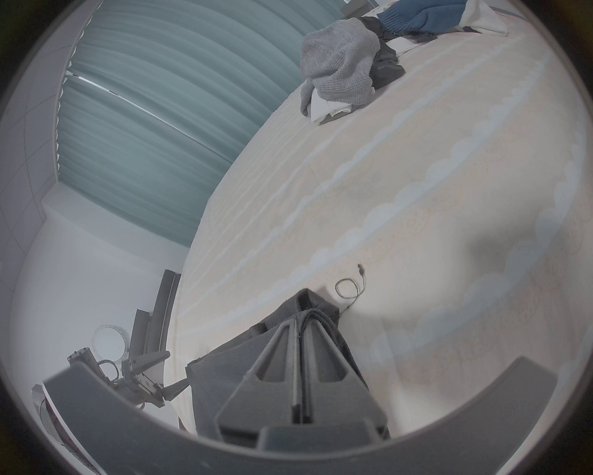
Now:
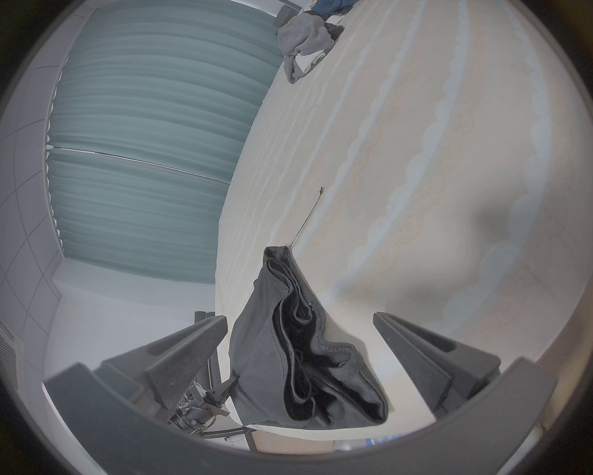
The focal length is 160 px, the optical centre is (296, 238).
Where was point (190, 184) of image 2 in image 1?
[192, 151]
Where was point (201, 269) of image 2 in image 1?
[184, 232]
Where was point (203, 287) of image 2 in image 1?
[181, 247]
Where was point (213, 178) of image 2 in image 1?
[216, 152]
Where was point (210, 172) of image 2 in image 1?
[215, 145]
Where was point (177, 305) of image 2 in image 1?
[152, 259]
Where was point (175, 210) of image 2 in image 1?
[172, 171]
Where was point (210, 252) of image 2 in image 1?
[196, 219]
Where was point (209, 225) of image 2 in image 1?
[202, 195]
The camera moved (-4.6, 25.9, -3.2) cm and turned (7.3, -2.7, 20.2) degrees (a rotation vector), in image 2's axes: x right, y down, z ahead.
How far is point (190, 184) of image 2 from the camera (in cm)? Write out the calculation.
Match in image 1: (192, 151)
Lens distortion: too large to triangulate
Depth by eye ~ 138.9 cm
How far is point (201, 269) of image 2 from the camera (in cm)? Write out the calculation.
Match in image 1: (184, 232)
Lens distortion: too large to triangulate
Depth by eye ~ 208.6 cm
